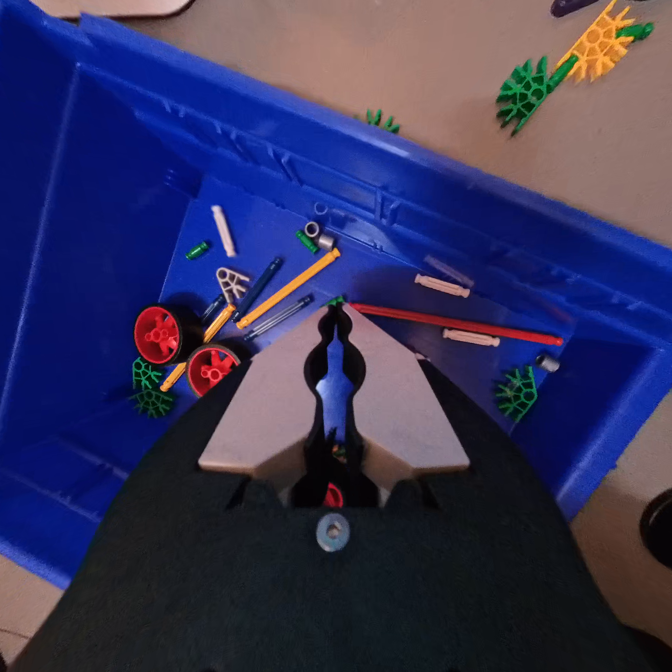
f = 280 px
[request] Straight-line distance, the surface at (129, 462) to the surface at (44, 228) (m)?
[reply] 0.140 m.
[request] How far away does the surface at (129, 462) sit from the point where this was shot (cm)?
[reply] 18.1 cm.
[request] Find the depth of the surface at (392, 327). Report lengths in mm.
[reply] 187 mm.
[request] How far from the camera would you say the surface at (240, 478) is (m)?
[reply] 0.061 m.
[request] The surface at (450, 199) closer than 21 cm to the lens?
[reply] Yep.
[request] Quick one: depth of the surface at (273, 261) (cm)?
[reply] 18.5 cm.
